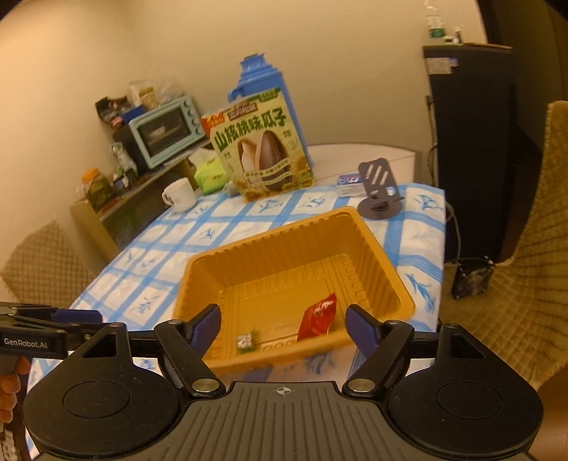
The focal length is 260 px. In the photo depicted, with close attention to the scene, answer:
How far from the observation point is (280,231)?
40.1cm

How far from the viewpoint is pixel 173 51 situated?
120.4 centimetres

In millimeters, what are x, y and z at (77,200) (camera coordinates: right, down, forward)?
(-1119, -242, 1105)

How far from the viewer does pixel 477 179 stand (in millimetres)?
691

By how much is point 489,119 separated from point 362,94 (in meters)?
0.591

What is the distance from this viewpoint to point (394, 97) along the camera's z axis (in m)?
0.934

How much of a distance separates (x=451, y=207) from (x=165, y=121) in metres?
1.492

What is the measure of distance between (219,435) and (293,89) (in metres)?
1.342

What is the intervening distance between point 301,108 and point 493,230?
1.008m

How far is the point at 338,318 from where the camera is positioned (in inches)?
12.72

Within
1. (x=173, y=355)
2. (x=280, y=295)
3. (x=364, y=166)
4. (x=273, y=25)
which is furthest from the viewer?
(x=273, y=25)

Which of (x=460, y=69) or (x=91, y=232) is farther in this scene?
(x=91, y=232)

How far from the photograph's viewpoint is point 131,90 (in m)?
1.254

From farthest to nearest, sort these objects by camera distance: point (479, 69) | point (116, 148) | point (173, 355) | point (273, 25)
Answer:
point (116, 148) → point (273, 25) → point (479, 69) → point (173, 355)

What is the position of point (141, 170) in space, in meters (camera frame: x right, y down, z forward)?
(-0.800, -0.422, 1.288)

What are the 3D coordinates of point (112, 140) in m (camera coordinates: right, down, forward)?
(-1.051, -0.644, 1.281)

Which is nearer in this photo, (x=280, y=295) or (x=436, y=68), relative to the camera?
(x=280, y=295)

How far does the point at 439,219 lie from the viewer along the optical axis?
427mm

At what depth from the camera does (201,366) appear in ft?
0.215

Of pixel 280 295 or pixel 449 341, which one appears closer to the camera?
pixel 449 341

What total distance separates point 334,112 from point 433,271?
3.317 ft

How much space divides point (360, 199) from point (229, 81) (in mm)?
1169

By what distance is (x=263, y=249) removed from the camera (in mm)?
410
